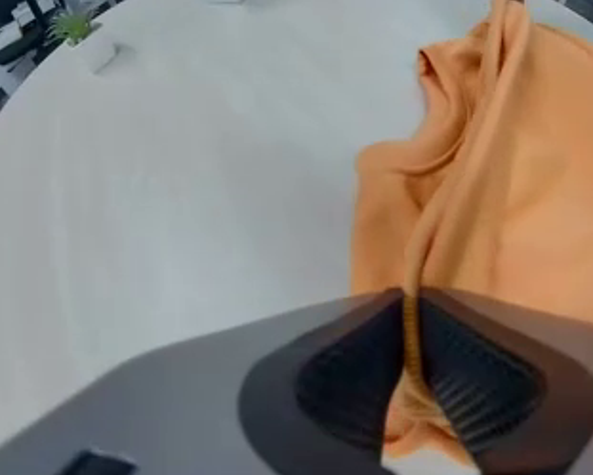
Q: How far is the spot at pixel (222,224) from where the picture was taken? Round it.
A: 9 inches.
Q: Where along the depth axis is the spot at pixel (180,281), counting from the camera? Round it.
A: 8 inches.
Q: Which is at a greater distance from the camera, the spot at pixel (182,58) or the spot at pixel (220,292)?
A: The spot at pixel (182,58).
